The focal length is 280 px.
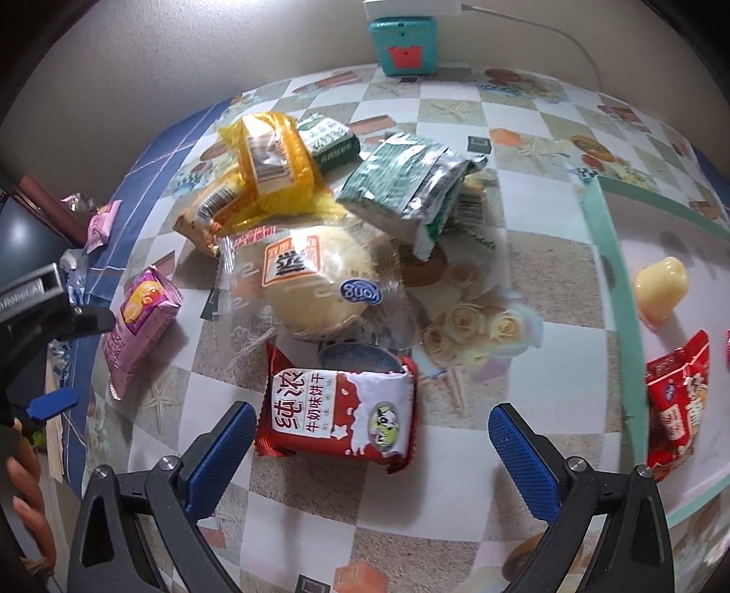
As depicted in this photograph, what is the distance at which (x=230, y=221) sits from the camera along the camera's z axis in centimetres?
18.5

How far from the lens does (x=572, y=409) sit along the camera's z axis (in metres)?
0.118

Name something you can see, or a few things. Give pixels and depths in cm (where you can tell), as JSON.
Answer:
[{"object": "yellow jelly cup", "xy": [659, 292]}, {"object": "green-rimmed tray", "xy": [616, 278]}, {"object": "red-and-white biscuit packet", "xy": [341, 413], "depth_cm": 11.8}, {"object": "teal box", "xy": [404, 43]}, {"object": "red packet", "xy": [675, 399]}]

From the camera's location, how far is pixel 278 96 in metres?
0.297

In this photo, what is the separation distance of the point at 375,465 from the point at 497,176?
210mm

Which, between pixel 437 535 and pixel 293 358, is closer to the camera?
pixel 437 535

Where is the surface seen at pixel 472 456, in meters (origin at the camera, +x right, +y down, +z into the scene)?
(0.051, 0.068, 0.123)

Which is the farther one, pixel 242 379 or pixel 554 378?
pixel 242 379

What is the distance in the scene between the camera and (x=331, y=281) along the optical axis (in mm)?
123

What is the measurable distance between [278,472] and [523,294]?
0.173 meters

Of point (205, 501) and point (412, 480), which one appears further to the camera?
point (412, 480)

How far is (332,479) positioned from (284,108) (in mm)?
397

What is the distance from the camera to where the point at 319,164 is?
0.195 m

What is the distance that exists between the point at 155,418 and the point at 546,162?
378mm

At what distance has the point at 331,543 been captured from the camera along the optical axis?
0.117 meters

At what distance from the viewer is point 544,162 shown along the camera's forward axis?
6.84 inches

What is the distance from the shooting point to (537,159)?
0.176 m

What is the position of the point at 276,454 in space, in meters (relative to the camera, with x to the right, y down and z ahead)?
(-0.044, 0.063, 0.117)
